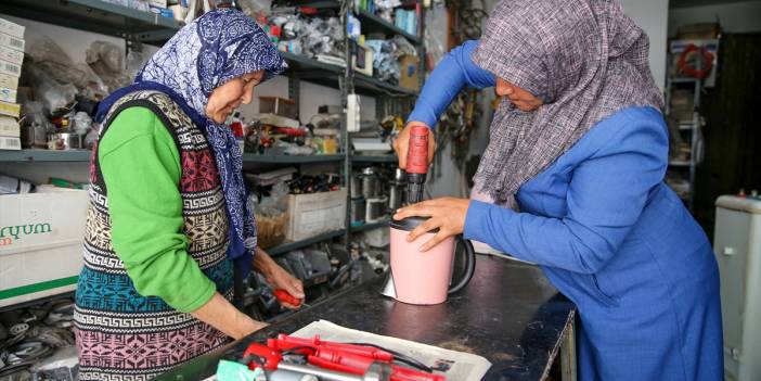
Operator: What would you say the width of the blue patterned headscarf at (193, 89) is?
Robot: 45 cm.
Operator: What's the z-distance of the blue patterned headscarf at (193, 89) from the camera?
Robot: 145 cm.
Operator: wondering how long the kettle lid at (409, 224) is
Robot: 11 cm.
